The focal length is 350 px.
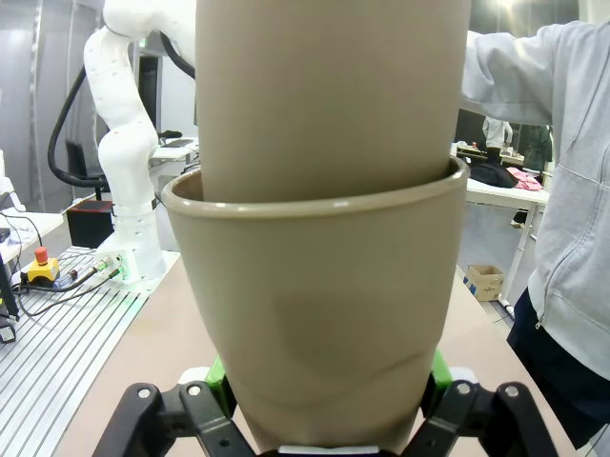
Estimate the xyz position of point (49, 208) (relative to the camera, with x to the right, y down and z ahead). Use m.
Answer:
(-3.325, -0.409, 3.579)

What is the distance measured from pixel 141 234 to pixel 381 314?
0.86 m

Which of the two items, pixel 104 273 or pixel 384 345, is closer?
pixel 384 345

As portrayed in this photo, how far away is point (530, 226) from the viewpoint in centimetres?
200.3

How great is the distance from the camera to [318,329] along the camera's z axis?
69 mm

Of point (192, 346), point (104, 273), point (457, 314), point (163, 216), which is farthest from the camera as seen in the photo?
point (163, 216)

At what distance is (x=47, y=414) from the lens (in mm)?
401

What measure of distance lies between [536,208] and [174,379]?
232.4 centimetres

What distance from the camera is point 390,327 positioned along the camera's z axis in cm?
7.1

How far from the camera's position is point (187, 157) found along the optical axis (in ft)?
8.42

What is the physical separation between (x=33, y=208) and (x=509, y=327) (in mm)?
4953

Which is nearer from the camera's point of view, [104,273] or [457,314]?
[457,314]

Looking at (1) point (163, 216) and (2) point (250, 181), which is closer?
(2) point (250, 181)

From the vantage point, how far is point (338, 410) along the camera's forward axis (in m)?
0.08

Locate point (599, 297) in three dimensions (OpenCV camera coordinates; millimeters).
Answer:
(382, 74, 323)

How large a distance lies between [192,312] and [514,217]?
15.722ft

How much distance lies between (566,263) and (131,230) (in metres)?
0.92

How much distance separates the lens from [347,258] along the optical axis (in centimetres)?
6.1

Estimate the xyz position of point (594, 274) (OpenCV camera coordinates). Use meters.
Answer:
(0.377, 0.045, 0.333)

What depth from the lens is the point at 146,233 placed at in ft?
2.71

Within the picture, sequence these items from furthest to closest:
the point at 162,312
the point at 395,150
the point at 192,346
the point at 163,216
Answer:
1. the point at 163,216
2. the point at 162,312
3. the point at 192,346
4. the point at 395,150

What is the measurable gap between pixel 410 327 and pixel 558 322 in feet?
1.62

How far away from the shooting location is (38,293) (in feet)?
2.35
